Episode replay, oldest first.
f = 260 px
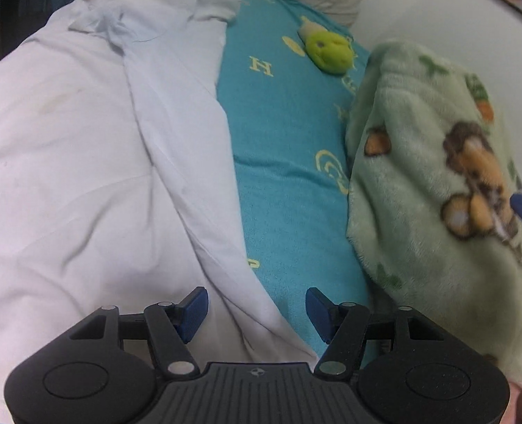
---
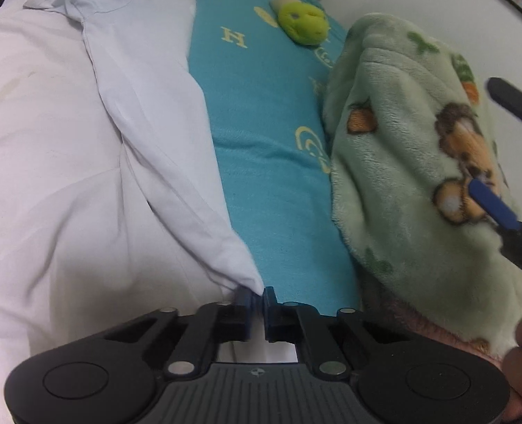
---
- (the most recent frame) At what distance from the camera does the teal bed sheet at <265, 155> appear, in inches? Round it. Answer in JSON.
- {"value_in": 10}
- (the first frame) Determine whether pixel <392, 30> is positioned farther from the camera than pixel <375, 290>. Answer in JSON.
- {"value": true}
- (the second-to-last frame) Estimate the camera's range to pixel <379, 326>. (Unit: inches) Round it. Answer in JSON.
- {"value_in": 3}
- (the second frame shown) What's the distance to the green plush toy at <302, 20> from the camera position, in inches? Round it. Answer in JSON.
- {"value_in": 18}
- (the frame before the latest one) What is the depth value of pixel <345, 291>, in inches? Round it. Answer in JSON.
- {"value_in": 10}
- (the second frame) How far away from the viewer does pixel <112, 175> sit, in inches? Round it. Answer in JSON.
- {"value_in": 5}
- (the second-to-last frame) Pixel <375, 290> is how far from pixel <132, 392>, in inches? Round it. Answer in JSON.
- {"value_in": 12}
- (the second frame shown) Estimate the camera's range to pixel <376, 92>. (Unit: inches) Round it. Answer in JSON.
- {"value_in": 10}
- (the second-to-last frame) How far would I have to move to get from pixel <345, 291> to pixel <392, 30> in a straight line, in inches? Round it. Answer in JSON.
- {"value_in": 56}
